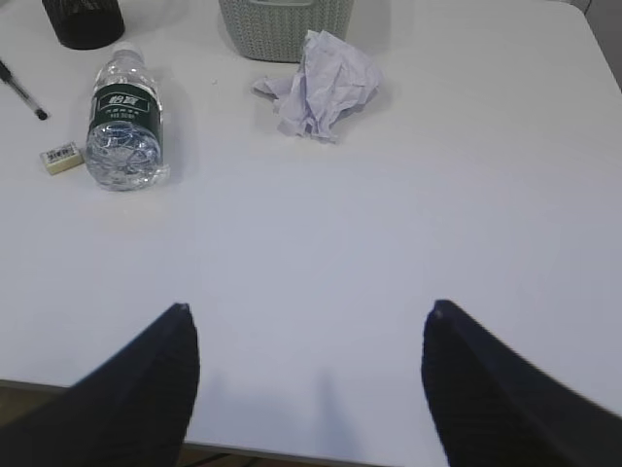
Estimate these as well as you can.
Depth estimate for the spot at pixel 571,248, please. Tell me briefly.
39.8 centimetres or so.
Depth estimate for the spot at pixel 315,96, please. Tell me briefly.
46.2 centimetres or so.
Depth estimate for the spot at pixel 139,387, please. Tell me briefly.
8.2 centimetres or so.
Depth estimate for the spot at pixel 208,258, please. Tell me briefly.
39.0 centimetres or so.
Depth estimate for the spot at pixel 460,109, please. Tell me briefly.
50.5 centimetres or so.
Depth estimate for the spot at pixel 299,92, please. Tell me briefly.
46.3 centimetres or so.
distance camera the spot at pixel 240,420
Tell me briefly.
About 31.3 centimetres from the camera.
